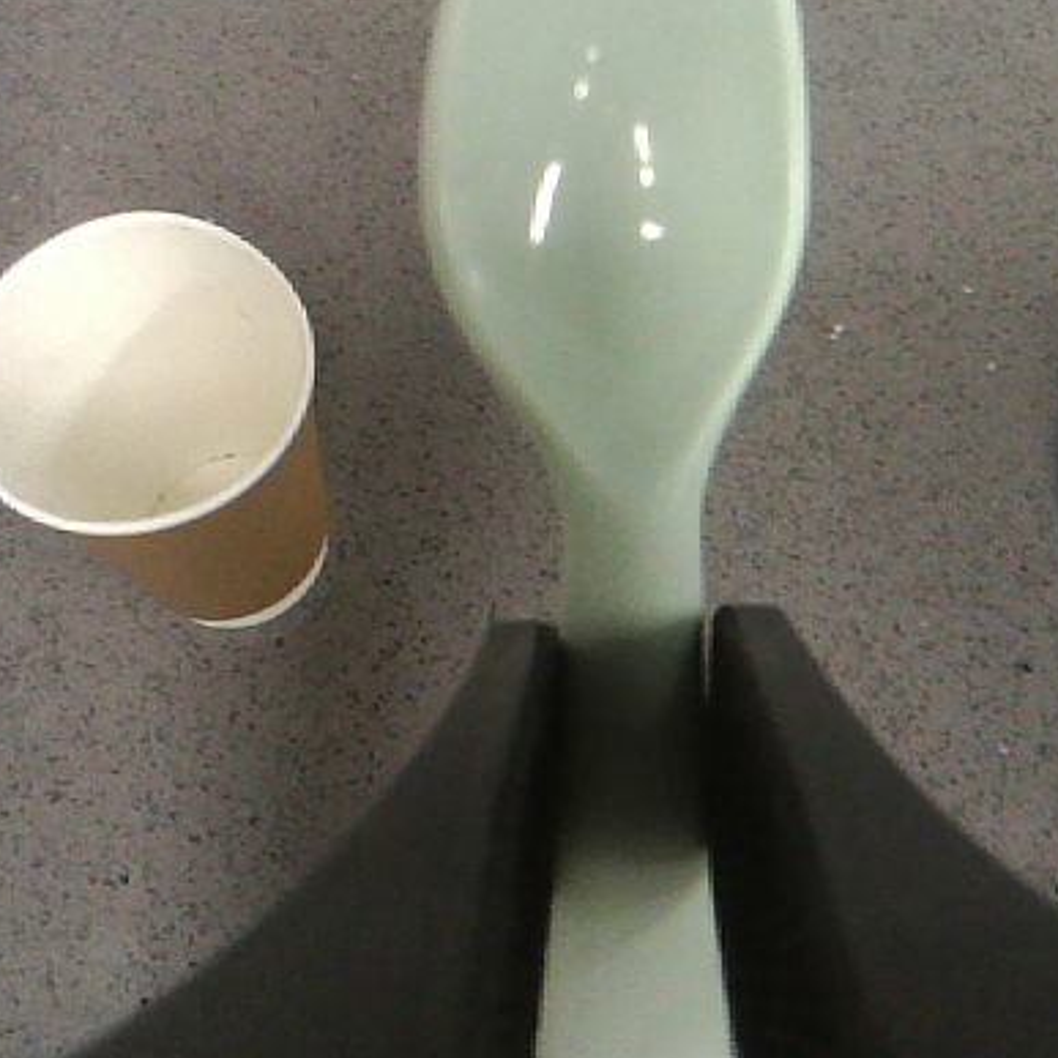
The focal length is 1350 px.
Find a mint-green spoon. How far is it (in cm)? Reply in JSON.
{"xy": [616, 206], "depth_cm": 12.0}
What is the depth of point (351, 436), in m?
0.47
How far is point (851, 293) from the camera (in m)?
0.51
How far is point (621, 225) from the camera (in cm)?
11.9
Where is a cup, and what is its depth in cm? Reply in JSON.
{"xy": [151, 416], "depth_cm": 42.3}
